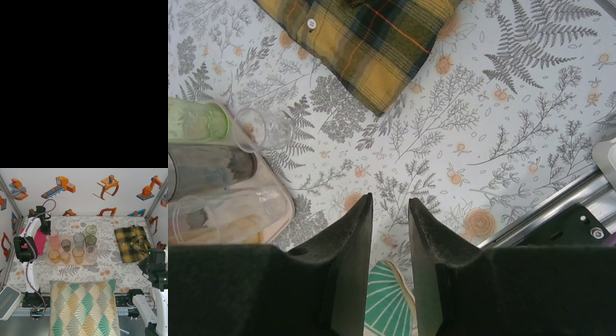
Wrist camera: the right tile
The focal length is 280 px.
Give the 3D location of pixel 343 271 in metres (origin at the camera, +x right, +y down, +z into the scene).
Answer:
(-0.012, 0.025, 0.066)

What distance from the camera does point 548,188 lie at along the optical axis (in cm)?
32.6

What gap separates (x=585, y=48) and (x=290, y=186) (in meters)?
0.447

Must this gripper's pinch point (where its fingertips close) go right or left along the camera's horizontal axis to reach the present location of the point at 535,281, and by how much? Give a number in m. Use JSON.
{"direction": "right", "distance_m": 0.019}

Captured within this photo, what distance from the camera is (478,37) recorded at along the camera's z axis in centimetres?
33.4

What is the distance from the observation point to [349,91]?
0.382 meters

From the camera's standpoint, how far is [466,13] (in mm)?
336

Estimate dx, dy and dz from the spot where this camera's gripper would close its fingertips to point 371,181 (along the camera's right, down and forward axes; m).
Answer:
(-0.031, 0.003, 0.258)

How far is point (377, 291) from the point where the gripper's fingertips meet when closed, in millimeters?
207

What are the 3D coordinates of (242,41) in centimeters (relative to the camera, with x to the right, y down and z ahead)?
(-25.6, -21.2, 46.2)

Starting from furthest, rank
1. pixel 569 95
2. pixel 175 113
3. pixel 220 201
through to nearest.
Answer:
1. pixel 175 113
2. pixel 220 201
3. pixel 569 95

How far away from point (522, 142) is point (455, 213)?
12.2cm

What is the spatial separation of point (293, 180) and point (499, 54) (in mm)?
357

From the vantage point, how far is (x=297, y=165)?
45.0 centimetres

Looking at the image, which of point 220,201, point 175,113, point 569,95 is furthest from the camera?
point 175,113

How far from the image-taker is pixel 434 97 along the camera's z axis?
36.1 cm

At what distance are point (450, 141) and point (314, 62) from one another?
0.784ft

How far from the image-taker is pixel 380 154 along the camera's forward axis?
0.397 meters

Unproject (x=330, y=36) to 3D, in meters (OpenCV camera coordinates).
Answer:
(-0.084, -0.173, 0.365)

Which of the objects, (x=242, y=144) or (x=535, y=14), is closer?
(x=535, y=14)

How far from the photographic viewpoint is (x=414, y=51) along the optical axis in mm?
340

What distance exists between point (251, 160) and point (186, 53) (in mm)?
252

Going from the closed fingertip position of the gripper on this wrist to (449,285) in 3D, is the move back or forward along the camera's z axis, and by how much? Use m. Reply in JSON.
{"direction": "back", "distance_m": 0.097}

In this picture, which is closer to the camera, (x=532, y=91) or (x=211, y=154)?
(x=532, y=91)

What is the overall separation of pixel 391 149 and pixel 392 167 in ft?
0.088

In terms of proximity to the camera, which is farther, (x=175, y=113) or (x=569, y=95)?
(x=175, y=113)

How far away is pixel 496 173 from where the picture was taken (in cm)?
34.5
